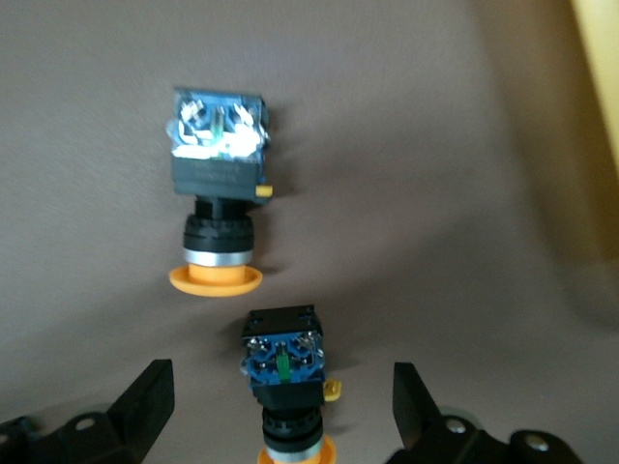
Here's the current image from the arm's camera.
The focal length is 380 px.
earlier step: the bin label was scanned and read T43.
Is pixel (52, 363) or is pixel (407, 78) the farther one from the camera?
pixel (52, 363)

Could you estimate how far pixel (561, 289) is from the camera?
18.5 cm

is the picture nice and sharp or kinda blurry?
it's a bit soft and blurry overall, with some bright glare.

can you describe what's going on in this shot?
two similar parts with blue-tinted bodies, black collars and orange-yellow caps lie on a plain greyish surface. black gripper fingers reach in from the bottom left and right, with the nearer part between them. there's a blurry yellowish shape along the right side.

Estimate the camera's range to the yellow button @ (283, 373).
15.7 cm

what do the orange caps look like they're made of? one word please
plastic

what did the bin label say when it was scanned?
it read T43

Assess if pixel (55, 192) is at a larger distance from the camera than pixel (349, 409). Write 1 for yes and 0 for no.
0

